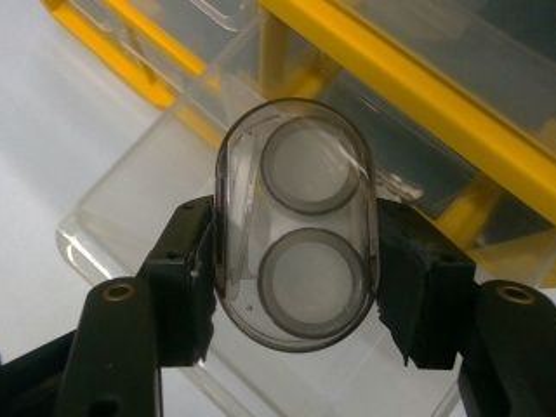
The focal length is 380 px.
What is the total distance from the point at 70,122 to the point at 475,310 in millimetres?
353

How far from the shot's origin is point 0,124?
1.057 feet

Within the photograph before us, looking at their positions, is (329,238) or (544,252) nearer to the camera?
(329,238)

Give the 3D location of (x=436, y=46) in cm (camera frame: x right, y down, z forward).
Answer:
(4.3, -4.4, 10.6)

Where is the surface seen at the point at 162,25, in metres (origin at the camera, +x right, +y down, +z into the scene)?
(-0.066, -0.105, 0.212)

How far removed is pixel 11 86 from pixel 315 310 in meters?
0.38

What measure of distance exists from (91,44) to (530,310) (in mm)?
366

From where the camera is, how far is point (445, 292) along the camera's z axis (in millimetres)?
72

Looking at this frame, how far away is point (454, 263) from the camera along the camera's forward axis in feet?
0.23

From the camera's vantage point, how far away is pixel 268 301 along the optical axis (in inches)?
3.29

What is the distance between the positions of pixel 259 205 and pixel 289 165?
11 millimetres

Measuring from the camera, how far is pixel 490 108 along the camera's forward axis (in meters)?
0.10

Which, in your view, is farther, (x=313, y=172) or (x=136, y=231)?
(x=136, y=231)

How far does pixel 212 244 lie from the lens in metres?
0.09

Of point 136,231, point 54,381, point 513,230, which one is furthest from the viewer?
point 136,231

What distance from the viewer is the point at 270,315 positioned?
0.08m

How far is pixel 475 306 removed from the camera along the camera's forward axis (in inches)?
2.77
